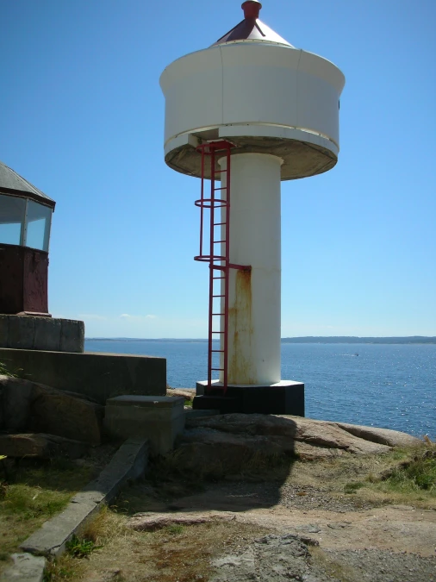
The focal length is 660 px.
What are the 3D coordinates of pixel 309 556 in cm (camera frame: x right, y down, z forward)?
(81, 234, 586)

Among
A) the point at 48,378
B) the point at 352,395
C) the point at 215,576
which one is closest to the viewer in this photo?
the point at 215,576

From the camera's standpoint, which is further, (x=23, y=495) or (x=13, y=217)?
(x=13, y=217)

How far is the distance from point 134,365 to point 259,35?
733cm

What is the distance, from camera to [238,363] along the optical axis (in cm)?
1337

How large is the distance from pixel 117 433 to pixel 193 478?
1309 millimetres

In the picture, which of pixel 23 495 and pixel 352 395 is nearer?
pixel 23 495

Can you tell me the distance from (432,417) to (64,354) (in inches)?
1022

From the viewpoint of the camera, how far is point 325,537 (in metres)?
6.46

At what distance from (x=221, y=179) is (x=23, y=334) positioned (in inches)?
217

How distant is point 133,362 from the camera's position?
11085 millimetres

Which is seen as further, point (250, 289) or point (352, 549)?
point (250, 289)

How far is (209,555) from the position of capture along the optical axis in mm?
5954

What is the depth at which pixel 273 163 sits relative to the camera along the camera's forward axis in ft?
45.5

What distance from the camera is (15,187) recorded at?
39.2 feet

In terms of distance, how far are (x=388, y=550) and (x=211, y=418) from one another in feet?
19.4

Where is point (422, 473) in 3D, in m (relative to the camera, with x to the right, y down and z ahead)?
(2.90, 2.59, 9.44)

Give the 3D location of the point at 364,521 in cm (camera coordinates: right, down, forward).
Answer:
(162, 254, 734)

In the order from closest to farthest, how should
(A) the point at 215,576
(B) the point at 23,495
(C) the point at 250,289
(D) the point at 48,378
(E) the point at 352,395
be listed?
(A) the point at 215,576 < (B) the point at 23,495 < (D) the point at 48,378 < (C) the point at 250,289 < (E) the point at 352,395

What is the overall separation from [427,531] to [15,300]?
790 cm

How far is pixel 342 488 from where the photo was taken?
932cm

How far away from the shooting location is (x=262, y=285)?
1346cm

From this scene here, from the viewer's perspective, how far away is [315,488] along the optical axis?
370 inches
